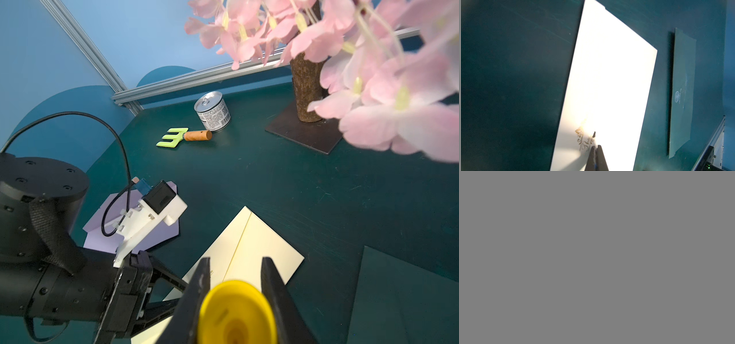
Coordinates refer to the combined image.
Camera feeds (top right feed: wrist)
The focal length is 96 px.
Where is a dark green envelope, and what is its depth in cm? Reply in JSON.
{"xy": [682, 92], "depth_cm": 19.0}
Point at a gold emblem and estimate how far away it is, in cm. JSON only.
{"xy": [581, 137], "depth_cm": 9.2}
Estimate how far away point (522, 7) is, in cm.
6.4
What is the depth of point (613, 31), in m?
0.101
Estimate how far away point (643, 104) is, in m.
0.134
